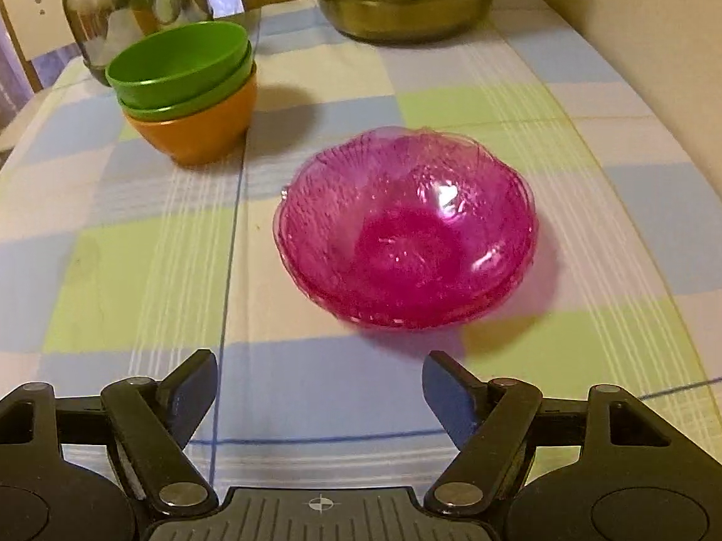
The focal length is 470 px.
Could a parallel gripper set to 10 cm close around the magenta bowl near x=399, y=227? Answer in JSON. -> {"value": false}
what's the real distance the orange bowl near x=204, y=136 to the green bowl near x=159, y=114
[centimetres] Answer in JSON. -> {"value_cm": 5.3}
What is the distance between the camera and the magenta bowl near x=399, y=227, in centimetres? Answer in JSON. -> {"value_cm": 36.5}
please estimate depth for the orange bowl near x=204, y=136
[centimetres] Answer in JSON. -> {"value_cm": 44.7}
